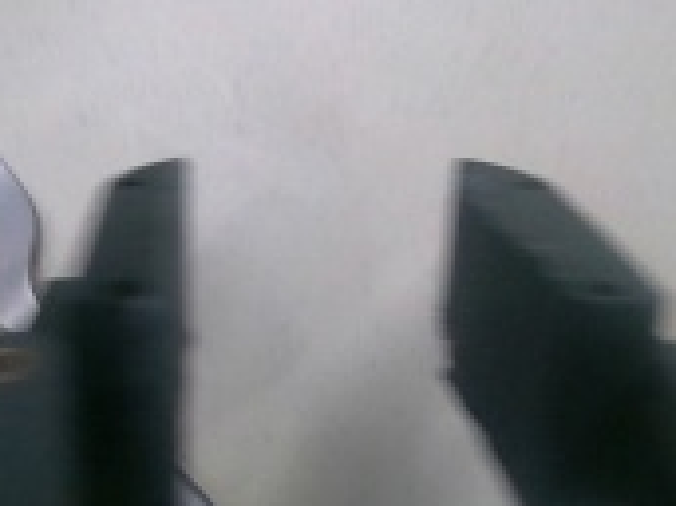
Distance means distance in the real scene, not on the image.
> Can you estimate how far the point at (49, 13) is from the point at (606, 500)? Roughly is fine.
104 millimeters
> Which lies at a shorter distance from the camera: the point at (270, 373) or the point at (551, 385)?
the point at (551, 385)
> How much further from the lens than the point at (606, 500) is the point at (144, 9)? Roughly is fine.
47 millimeters
